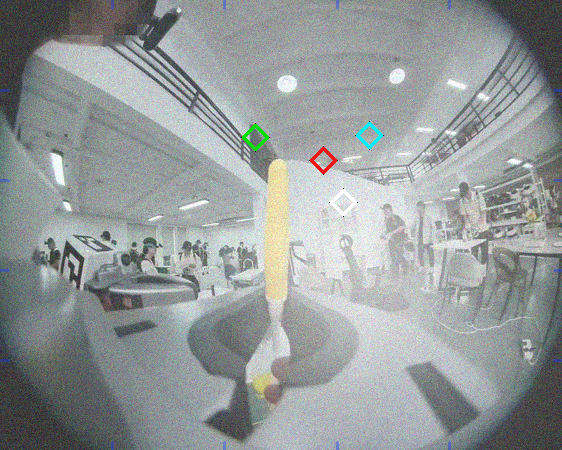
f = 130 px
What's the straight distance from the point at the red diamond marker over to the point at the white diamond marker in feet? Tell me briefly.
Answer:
Roughly 16.8 feet in a straight line.
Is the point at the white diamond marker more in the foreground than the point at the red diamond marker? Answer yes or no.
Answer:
yes
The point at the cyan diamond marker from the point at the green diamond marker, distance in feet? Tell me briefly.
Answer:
approx 18.3 feet
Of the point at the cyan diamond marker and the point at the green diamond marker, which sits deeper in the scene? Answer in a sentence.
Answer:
I think the point at the cyan diamond marker.
